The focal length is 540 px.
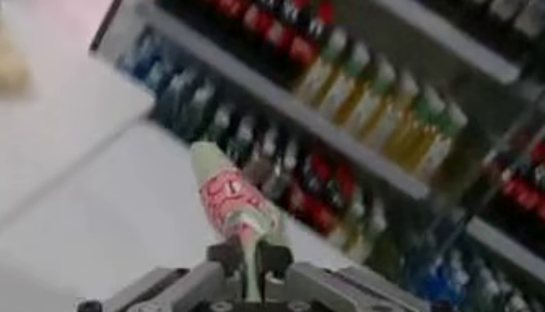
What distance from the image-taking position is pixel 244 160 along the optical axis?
144.8cm

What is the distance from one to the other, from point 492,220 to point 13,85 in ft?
4.20

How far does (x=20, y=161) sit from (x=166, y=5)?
98.2cm

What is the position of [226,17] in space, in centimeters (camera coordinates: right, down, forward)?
(-11.7, -35.0, 132.0)

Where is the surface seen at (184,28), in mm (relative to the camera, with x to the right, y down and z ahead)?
(-220, -316, 1293)

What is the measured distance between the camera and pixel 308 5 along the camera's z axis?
1.32 metres

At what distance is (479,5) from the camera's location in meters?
1.31

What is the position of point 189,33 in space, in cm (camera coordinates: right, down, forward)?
(-20.8, -30.4, 129.4)

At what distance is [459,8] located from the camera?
133.1 cm

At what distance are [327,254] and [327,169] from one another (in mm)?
897

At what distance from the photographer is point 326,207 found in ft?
4.77

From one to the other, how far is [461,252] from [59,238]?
1459mm

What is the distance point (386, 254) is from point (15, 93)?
1.16 meters

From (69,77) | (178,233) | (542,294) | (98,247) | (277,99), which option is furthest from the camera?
(542,294)

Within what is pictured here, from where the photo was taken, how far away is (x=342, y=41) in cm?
133.7

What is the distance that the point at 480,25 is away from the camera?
134.1 cm

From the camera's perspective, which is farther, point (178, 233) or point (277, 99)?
point (277, 99)

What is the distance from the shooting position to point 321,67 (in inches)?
53.18

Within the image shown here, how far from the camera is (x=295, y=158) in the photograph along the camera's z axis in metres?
1.49

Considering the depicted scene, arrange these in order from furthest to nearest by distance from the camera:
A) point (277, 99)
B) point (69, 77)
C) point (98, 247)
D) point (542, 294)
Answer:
point (542, 294) > point (277, 99) > point (69, 77) > point (98, 247)

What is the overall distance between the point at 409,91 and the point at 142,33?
819 millimetres

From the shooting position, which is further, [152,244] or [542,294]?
[542,294]
